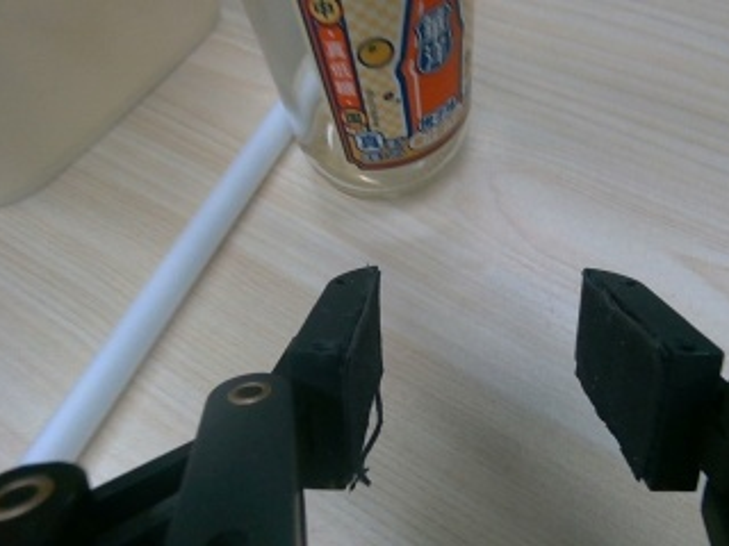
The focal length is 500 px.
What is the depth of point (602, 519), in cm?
13.1
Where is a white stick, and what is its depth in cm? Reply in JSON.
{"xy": [80, 415], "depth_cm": 14.5}
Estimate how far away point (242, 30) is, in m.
0.226
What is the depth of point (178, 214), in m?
0.181
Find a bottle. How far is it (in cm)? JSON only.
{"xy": [367, 58], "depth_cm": 11.9}
